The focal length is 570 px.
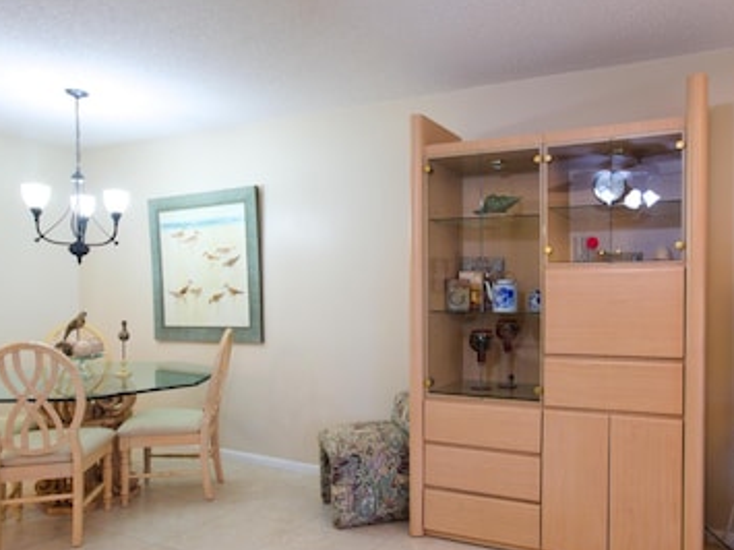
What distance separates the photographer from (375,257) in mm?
3641

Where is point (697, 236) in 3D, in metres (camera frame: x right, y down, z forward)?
(1.38, -0.16, 2.23)

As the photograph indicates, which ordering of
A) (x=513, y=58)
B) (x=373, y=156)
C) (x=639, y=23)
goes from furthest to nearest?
(x=373, y=156) → (x=513, y=58) → (x=639, y=23)

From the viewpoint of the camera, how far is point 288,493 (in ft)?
11.6

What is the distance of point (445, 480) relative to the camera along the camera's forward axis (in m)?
2.77

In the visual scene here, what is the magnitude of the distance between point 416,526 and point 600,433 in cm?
107

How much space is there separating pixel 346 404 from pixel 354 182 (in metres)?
1.44

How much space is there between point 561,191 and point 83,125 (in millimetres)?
3420

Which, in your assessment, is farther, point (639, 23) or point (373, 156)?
point (373, 156)

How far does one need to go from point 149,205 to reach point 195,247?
0.57 m

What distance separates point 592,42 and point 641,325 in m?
1.37

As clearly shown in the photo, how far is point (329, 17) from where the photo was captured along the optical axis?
8.49ft

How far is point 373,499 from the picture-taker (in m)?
2.95

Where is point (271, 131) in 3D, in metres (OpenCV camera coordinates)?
(-0.62, -0.97, 4.12)

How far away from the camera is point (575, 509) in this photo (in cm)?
243

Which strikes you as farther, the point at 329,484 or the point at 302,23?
the point at 329,484

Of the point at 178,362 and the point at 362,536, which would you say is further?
the point at 178,362

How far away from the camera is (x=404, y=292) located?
3522mm

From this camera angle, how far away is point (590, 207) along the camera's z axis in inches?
107

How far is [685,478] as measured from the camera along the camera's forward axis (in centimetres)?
219

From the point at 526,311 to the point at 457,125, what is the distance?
47.8 inches

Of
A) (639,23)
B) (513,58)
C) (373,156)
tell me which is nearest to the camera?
(639,23)

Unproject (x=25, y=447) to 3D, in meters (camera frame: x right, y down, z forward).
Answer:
(-1.63, 0.85, 2.92)
